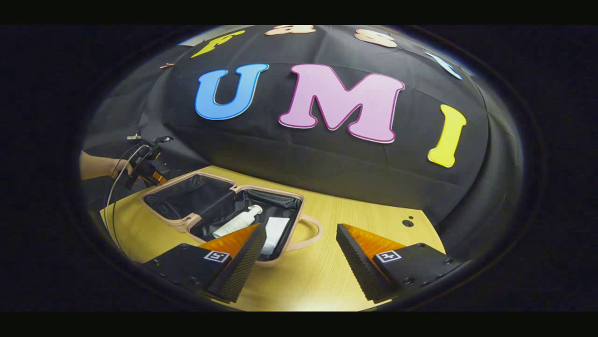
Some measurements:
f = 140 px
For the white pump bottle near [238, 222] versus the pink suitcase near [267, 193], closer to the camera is the white pump bottle.
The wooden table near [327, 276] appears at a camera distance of 9.1 in.
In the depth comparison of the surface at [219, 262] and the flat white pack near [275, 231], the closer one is the surface at [219, 262].
